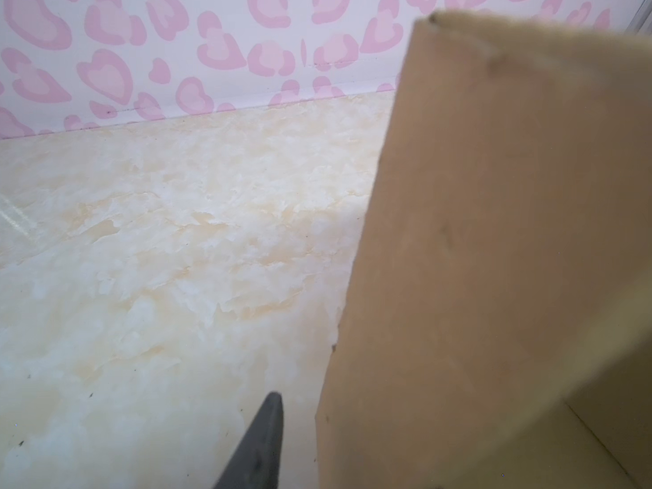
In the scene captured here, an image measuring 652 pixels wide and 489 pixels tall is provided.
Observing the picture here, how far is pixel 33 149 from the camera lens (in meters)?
0.437

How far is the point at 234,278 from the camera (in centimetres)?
29.4

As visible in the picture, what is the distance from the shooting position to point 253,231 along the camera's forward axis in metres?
0.328

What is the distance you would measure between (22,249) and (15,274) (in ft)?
0.116

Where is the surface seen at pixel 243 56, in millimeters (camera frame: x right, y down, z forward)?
(-130, -278, 464)

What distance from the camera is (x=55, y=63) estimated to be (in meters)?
0.429

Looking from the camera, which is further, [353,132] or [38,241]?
[353,132]

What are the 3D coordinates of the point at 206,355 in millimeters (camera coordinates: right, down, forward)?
(-100, 86, 250)

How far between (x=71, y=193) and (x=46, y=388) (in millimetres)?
239

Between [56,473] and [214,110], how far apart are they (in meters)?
0.479

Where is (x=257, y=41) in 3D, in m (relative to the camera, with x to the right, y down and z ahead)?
(-0.106, -0.293, 0.453)

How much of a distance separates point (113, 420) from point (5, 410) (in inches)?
3.48

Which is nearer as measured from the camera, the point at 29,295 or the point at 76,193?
the point at 29,295

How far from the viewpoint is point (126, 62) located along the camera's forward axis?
0.443 m

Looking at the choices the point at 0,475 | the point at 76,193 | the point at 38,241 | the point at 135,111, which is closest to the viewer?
the point at 0,475

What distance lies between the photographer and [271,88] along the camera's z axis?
0.505m

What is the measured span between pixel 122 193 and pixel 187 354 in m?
0.238

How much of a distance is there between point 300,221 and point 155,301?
0.527 feet

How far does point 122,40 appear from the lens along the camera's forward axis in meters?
0.422

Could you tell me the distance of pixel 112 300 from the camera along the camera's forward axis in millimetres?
284

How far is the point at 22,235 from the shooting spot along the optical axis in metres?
0.335

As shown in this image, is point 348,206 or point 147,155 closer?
point 348,206

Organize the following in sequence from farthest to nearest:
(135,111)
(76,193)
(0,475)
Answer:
(135,111), (76,193), (0,475)
